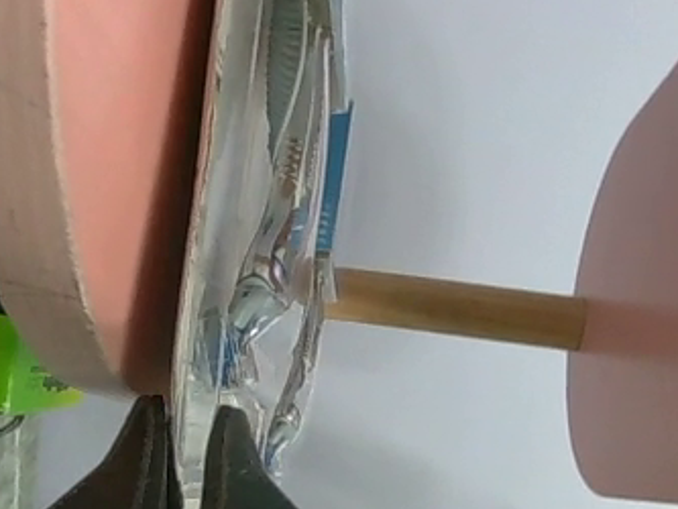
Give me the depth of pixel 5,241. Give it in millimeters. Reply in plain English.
Its depth is about 109 millimeters.
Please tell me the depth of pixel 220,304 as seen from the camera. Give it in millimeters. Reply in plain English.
Approximately 161 millimeters.
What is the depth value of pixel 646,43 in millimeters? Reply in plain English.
I'd say 582 millimeters.
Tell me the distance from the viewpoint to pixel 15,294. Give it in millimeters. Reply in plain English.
The depth is 117 millimeters.
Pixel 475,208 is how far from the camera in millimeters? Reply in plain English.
I'd say 595 millimeters.
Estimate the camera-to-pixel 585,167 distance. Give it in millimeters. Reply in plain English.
Pixel 585,167 sits about 590 millimeters away.
